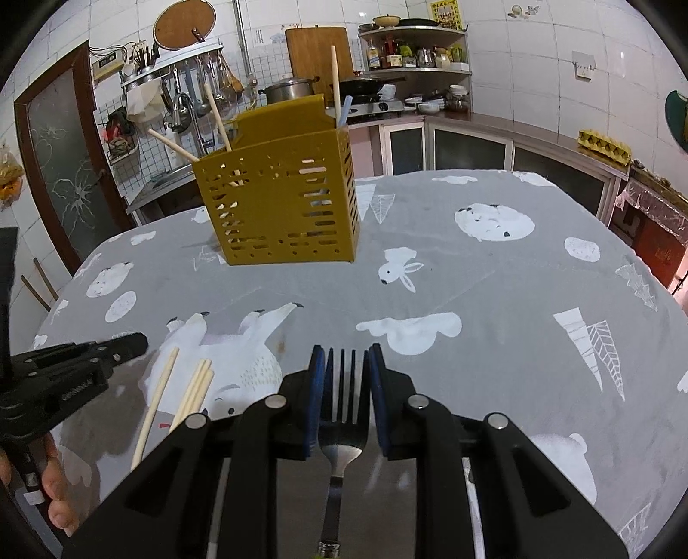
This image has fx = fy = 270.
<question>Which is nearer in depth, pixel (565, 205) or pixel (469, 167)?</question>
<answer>Pixel (565, 205)</answer>
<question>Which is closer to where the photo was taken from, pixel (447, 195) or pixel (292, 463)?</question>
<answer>Pixel (292, 463)</answer>
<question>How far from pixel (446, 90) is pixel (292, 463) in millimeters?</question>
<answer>Around 2113 mm</answer>
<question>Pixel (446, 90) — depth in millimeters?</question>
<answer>Around 1427 mm</answer>
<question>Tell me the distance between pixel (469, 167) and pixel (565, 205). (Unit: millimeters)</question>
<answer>Around 1031 mm</answer>
